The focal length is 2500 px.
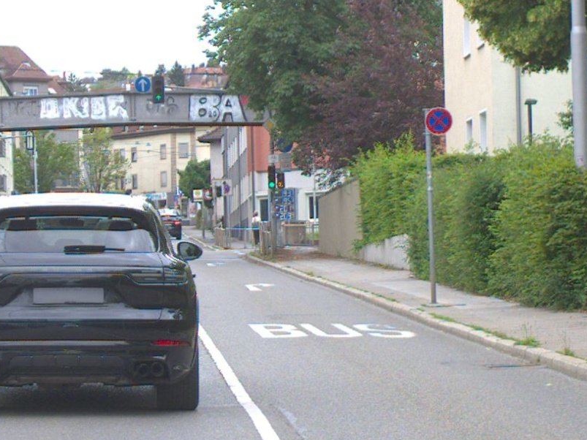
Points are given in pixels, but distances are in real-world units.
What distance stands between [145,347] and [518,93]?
41.8 m

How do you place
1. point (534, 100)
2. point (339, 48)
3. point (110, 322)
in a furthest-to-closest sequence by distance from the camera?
point (339, 48), point (534, 100), point (110, 322)

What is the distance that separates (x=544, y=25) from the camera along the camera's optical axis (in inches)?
1718

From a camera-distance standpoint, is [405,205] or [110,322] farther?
[405,205]

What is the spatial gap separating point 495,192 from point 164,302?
22913mm

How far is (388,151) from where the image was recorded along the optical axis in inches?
2681

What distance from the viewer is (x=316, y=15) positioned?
249ft

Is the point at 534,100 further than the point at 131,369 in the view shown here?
Yes

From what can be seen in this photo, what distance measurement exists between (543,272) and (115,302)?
18.6 meters

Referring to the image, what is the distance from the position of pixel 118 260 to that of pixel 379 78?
2184 inches

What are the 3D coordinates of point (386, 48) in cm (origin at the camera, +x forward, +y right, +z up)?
(7692, 284, 521)

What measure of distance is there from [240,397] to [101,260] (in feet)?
10.2

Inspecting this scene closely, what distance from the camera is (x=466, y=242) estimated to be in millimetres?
44210

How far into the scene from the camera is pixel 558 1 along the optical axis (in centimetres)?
4392

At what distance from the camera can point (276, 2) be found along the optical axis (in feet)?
257

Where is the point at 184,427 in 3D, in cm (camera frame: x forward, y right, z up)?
(1780, -78, -147)

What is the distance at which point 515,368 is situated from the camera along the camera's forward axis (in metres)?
24.7

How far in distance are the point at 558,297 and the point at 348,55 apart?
133 ft

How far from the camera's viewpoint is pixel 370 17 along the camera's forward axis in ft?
251

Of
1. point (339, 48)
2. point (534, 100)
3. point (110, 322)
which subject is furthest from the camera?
point (339, 48)

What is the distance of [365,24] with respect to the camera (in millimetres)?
77170

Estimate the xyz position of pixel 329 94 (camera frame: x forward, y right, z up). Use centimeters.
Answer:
(7387, 105, 366)

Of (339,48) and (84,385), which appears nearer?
(84,385)
